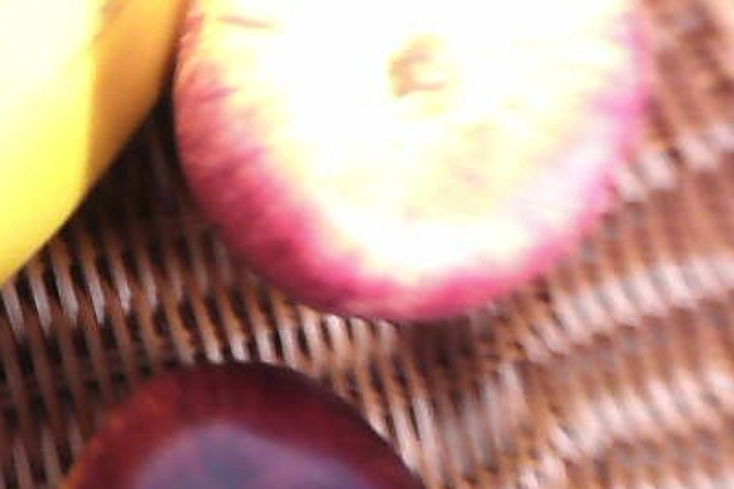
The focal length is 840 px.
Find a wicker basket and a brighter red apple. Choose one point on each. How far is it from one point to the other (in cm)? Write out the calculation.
Wicker basket: pixel (640, 405), depth ≈ 15.9 cm
Brighter red apple: pixel (412, 78), depth ≈ 11.2 cm
Offset in the image plane ≈ 7.0 cm
Depth offset = 15.9 - 11.2 = 4.7 cm
Straight-line distance = √(offset in the image plane² + depth offset²) = √(7.0² + 4.7²) = 8.4 cm
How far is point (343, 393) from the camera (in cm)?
17.4
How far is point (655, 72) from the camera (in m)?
0.14
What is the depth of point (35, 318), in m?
0.17
